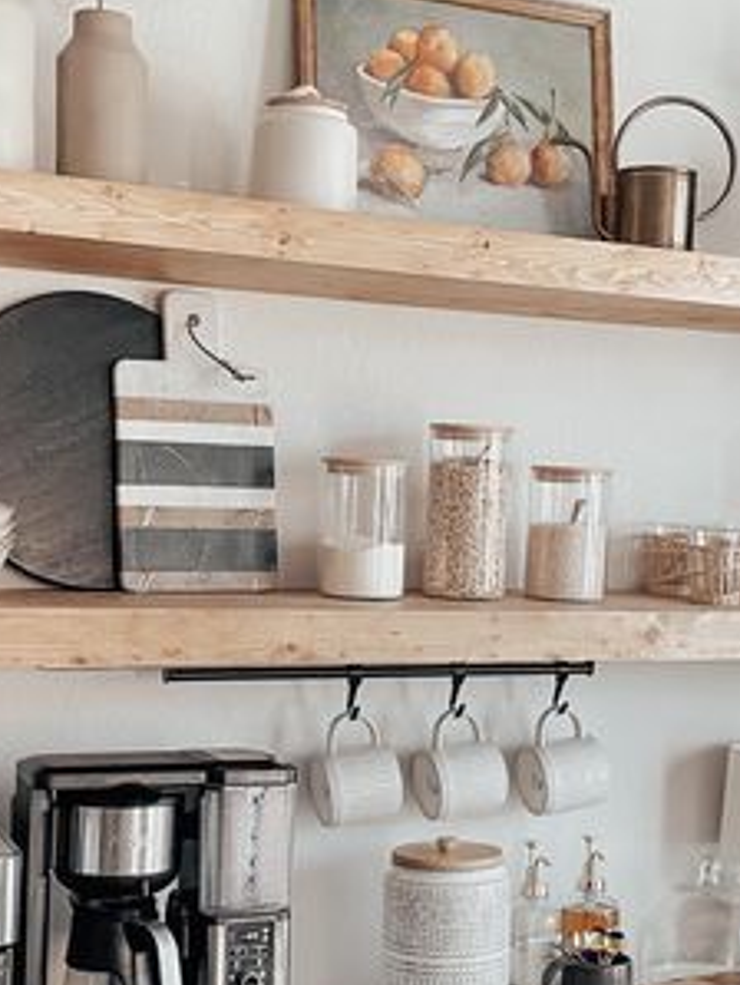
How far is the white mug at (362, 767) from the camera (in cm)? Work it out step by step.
Endpoints: (359, 709), (359, 826)
True size ≈ 14.7 cm
Apparent size = 826 - 709 = 117 px
Focal length ≈ 1720 px
Depth = focal length * true size / apparent size = 1720 * 14.7 / 117 = 216.1 cm
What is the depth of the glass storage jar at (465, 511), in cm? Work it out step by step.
Endpoints: (468, 425), (463, 601)
True size ≈ 21.9 cm
Apparent size = sqrt((468 - 463)^2 + (601 - 425)^2) = 176 px
Depth = focal length * true size / apparent size = 1720 * 21.9 / 176 = 214.0 cm
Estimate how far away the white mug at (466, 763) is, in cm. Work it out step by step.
Endpoints: (460, 705), (460, 821)
True size ≈ 15.0 cm
Apparent size = 821 - 705 = 116 px
Depth = focal length * true size / apparent size = 1720 * 15.0 / 116 = 222.4 cm
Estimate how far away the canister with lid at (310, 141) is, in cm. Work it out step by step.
Endpoints: (307, 85), (307, 208)
True size ≈ 14.2 cm
Apparent size = 208 - 85 = 123 px
Depth = focal length * true size / apparent size = 1720 * 14.2 / 123 = 198.6 cm
